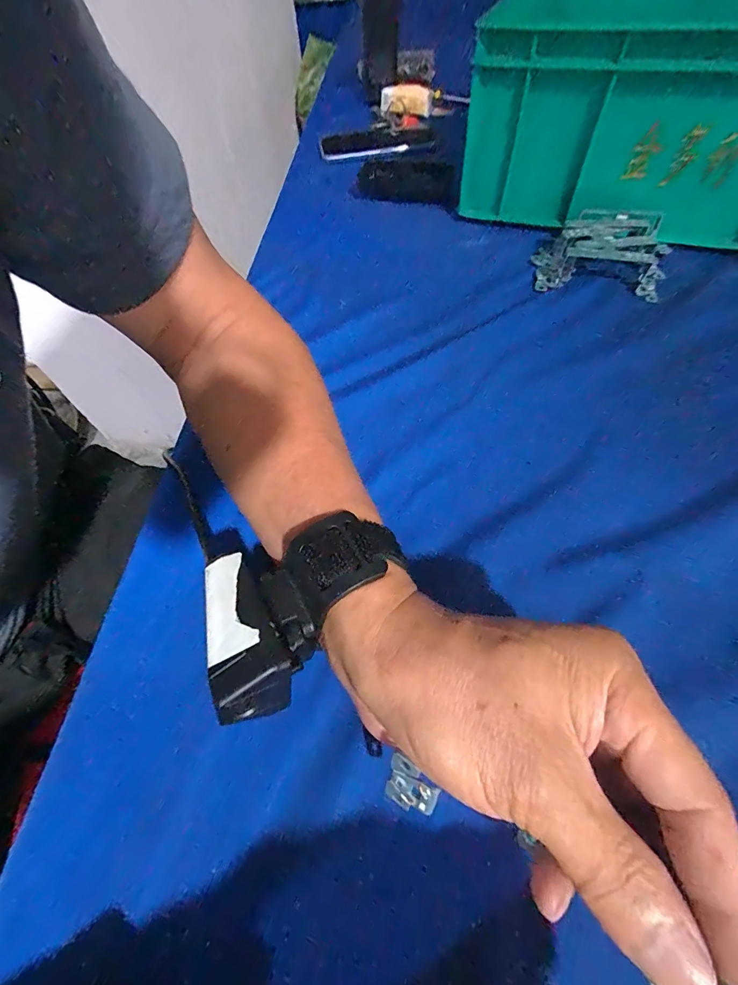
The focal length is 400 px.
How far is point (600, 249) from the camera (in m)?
0.351
